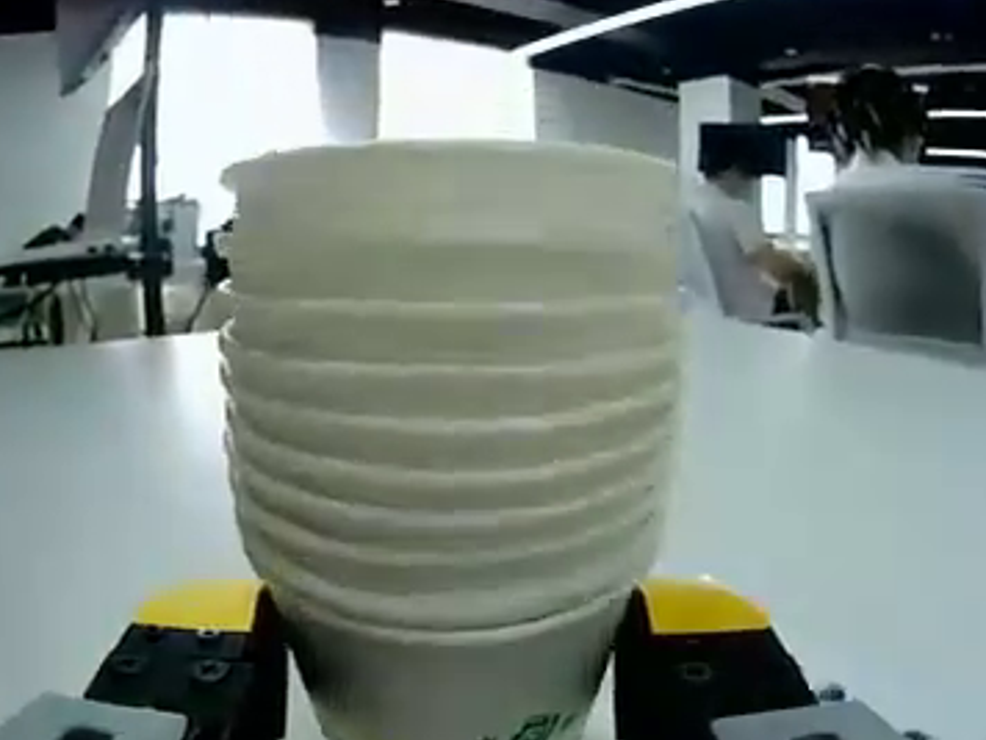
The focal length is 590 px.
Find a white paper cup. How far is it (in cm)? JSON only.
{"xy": [319, 383], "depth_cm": 6.3}
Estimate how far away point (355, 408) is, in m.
0.063
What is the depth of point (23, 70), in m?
3.569
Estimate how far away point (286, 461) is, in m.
0.067
